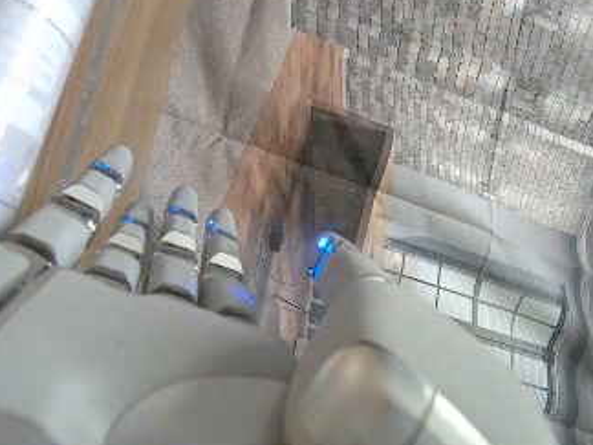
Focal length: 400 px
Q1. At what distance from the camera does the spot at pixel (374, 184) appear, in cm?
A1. about 58.2 centimetres

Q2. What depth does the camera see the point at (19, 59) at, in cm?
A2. about 10.5 centimetres

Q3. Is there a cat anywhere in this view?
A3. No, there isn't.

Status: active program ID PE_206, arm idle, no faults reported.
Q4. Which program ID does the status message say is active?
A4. The active program ID is PE_206.

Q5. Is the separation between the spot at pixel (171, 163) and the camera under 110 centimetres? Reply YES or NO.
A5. YES

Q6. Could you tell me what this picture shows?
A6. A grey robotic hand reaches out in a room with wooden surfaces, a dark box-like piece, a patterned brick-like surface and a paned window, all seen at a tilted angle.

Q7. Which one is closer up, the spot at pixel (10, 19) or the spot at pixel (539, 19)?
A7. the spot at pixel (10, 19)

